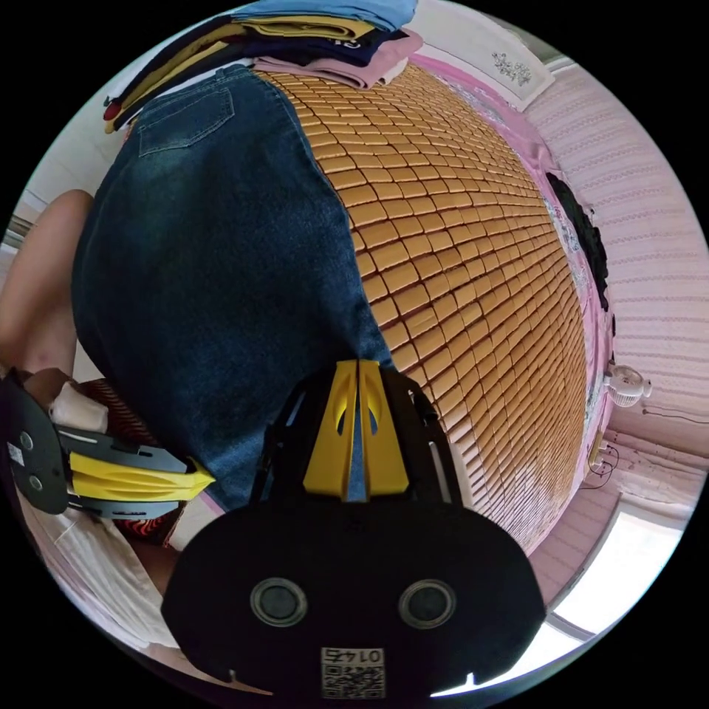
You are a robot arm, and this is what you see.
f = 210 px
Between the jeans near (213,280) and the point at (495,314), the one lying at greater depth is the point at (495,314).
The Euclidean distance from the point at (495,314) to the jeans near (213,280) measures 344 millimeters.
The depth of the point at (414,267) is 211 millimeters.
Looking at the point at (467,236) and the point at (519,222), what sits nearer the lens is the point at (467,236).
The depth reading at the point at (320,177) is 142 millimeters.
